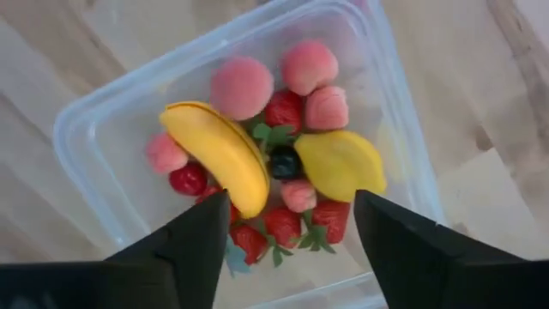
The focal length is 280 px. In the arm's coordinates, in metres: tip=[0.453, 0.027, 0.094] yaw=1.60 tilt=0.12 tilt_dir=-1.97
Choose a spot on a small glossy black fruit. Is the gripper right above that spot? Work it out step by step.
Small glossy black fruit: pixel (285, 164)
Spot straight below the gripper: (303, 151)
Gap right in the picture ≈ -0.011 m
Gap up in the picture ≈ -0.012 m
Picture right, in the arm's axes = (cos(yaw), sin(yaw)) = (cos(1.60), sin(1.60)) = (-0.029, 1.000)
Picture up, in the arm's axes = (-sin(yaw), cos(yaw)) = (-1.000, -0.029)
Move = gap right × picture right + gap up × picture up = -0.011 × (-0.029, 1.000) + (-0.012) × (-1.000, -0.029) = (0.012, -0.011) m
Target = tip + move = (0.453, 0.027) + (0.012, -0.011) = (0.465, 0.016) m
Distance to move = √(0.012² + (-0.011)²) = 0.016 m
Lined up (within 0.02 m)? 0.016 < 0.02, so yes
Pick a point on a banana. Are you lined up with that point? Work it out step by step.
Banana: pixel (210, 136)
Spot straight below the gripper: (303, 151)
Gap right in the picture ≈ -0.055 m
Gap up in the picture ≈ 0.010 m
Picture right, in the arm's axes = (cos(yaw), sin(yaw)) = (cos(1.60), sin(1.60)) = (-0.029, 1.000)
Picture up, in the arm's axes = (-sin(yaw), cos(yaw)) = (-1.000, -0.029)
Move = gap right × picture right + gap up × picture up = -0.055 × (-0.029, 1.000) + 0.010 × (-1.000, -0.029) = (-0.008, -0.055) m
Target = tip + move = (0.453, 0.027) + (-0.008, -0.055) = (0.445, -0.028) m
Distance to move = √((-0.008)² + (-0.055)²) = 0.056 m
Lined up (within 0.02 m)? 0.056 ≥ 0.02, so no
